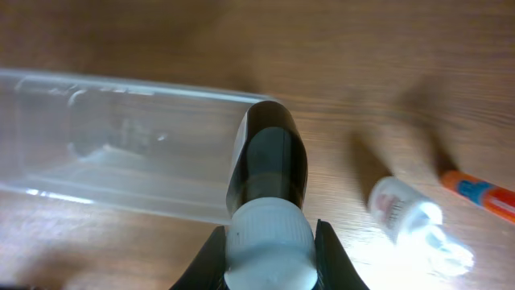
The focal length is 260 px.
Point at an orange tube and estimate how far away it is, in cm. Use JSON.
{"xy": [488, 196], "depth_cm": 25.5}
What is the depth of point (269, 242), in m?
0.073
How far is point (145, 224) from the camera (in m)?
0.386
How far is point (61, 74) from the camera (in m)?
0.365
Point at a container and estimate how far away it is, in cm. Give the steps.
Position in the image: (121, 143)
Endpoints: (119, 206), (135, 81)
Size in pixels = sqrt((135 - 119)^2 + (206 - 81)^2) = 126 px
Physical size ≈ 18.5 cm
Depth = focal length * physical size / size in pixels = 260 * 18.5 / 126 = 38.2 cm
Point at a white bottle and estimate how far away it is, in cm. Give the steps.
Position in the image: (406, 213)
Endpoints: (398, 248), (441, 210)
Size in pixels = sqrt((441 - 398)^2 + (248 - 210)^2) = 57 px
Physical size ≈ 5.5 cm
Depth = focal length * physical size / size in pixels = 260 * 5.5 / 57 = 25.1 cm
